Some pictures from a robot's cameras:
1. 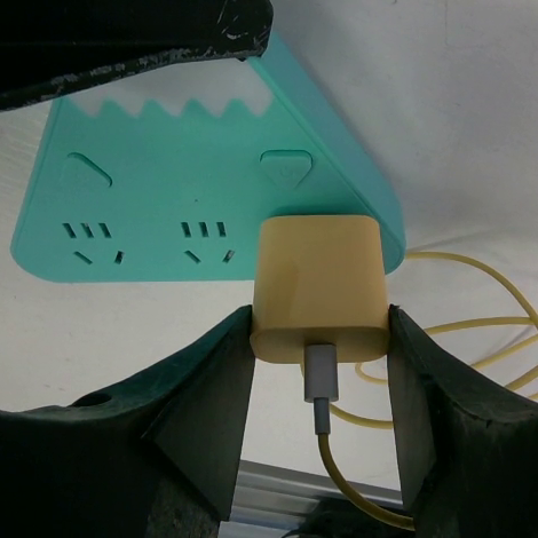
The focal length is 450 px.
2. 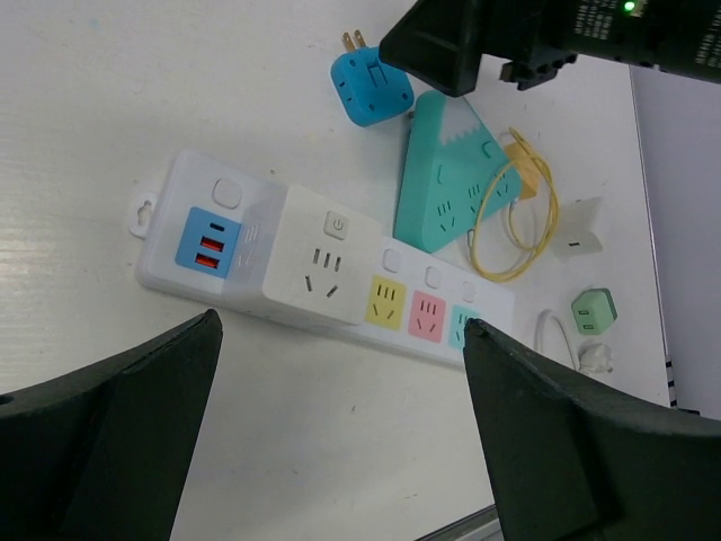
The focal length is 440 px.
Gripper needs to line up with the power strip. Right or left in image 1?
left
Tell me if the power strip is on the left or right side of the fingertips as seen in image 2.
left
